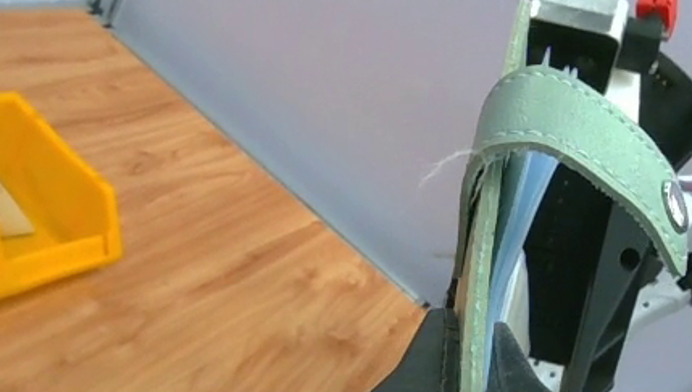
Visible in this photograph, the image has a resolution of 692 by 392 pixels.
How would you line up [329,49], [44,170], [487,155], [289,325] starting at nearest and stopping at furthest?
[487,155] < [44,170] < [289,325] < [329,49]

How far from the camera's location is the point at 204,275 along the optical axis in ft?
2.538

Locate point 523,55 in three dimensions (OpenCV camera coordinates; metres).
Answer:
(0.072, -0.057, 0.277)

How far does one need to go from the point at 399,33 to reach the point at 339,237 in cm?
28.1

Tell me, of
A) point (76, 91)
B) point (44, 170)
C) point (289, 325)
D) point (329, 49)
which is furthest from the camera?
point (329, 49)

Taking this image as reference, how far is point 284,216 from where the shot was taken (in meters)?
0.922

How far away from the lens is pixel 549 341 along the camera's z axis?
289mm

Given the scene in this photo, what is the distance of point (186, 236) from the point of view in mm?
808

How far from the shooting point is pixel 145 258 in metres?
0.751

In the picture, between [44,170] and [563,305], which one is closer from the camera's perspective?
[563,305]

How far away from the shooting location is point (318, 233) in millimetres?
936

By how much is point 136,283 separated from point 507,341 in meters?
0.649

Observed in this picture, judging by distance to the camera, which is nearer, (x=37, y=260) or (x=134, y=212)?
(x=37, y=260)

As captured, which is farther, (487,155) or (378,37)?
(378,37)

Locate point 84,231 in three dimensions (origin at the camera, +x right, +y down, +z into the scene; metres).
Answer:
(-0.235, 0.034, 0.693)

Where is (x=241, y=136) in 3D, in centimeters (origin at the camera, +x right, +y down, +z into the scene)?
(-14.9, -8.7, 108.9)

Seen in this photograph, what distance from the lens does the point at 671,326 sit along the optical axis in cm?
84.0

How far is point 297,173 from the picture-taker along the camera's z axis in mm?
1063

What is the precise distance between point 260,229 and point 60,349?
30.1 centimetres

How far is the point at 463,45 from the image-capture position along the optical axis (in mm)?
886

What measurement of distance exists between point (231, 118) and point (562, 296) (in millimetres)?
858

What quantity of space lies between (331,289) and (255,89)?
0.345m

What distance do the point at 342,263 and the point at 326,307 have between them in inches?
3.69
